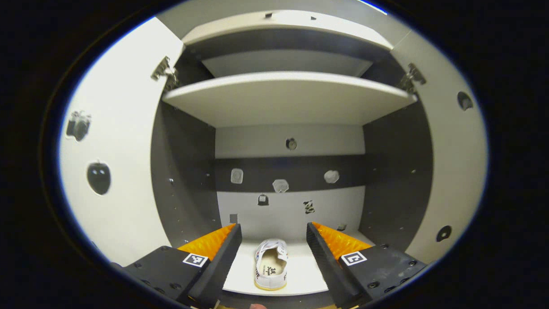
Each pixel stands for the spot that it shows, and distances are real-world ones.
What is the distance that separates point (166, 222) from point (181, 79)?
309mm

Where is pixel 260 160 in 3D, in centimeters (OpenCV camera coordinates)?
(-3.9, 2.0, 41.1)

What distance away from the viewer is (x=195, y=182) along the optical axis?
29.8 centimetres

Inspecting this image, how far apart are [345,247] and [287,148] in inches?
13.80

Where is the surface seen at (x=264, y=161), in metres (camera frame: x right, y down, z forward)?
(-0.029, 0.024, 0.411)

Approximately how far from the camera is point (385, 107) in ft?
0.818

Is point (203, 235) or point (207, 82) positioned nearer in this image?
point (207, 82)

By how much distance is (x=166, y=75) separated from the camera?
0.156m

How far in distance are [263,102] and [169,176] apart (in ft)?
0.817

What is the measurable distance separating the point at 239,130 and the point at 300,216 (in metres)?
0.355

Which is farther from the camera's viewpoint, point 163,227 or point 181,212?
point 181,212

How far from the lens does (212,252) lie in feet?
0.248

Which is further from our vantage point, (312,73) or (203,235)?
(203,235)

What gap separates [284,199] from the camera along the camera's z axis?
0.408m

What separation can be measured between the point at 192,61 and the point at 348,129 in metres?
0.495

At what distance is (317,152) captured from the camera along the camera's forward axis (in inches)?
16.20

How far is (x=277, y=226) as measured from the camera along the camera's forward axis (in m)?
0.405

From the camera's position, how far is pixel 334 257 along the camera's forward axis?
2.69 inches

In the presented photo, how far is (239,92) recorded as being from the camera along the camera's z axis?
0.762 ft

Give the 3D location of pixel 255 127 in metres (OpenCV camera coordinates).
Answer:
(-0.056, -0.092, 0.416)

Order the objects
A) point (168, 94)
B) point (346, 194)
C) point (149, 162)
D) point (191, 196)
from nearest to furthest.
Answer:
point (149, 162) → point (168, 94) → point (191, 196) → point (346, 194)

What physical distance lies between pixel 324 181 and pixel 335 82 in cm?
31.7

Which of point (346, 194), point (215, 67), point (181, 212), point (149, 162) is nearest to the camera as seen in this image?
point (149, 162)
